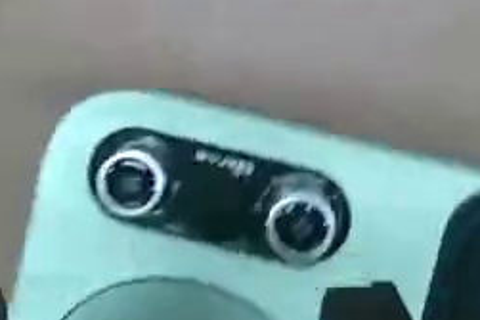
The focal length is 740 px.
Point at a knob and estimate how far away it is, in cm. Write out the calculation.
Location: (129, 181)
Edge pixels: (130, 142), (130, 217)
Size in pixels = 217 − 142 = 75 px
Physical size ≈ 3.6 cm
Distance from the camera = focal length × physical size ÷ size in pixels = 740 × 3.6 ÷ 75 = 35.5 cm
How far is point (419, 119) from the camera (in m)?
0.417
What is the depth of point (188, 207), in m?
0.374
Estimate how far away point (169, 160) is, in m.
0.373
